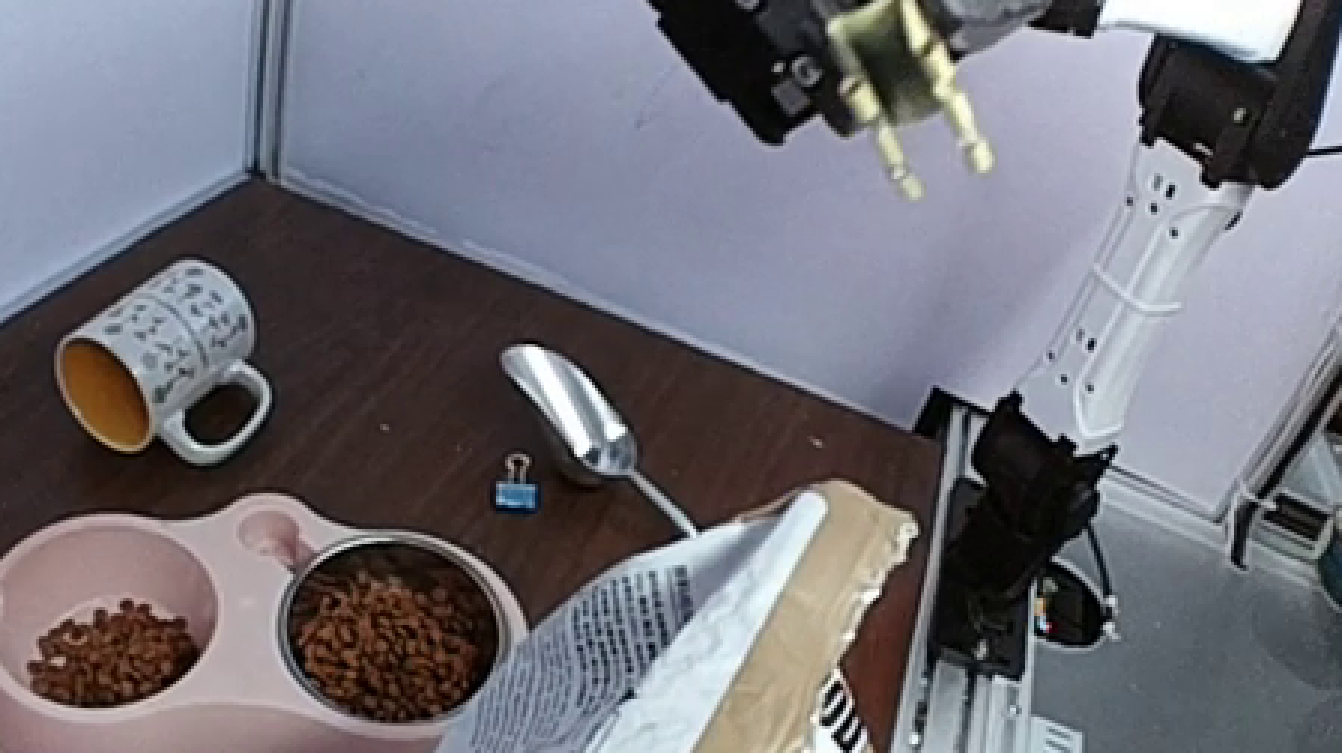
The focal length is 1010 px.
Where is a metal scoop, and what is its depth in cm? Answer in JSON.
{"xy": [596, 443], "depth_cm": 66.5}
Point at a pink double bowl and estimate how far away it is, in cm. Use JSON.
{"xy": [243, 718], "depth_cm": 43.3}
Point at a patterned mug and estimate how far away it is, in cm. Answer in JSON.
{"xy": [168, 345], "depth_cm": 58.9}
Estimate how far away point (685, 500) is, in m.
0.697
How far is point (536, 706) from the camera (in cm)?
34.2
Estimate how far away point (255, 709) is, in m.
0.433
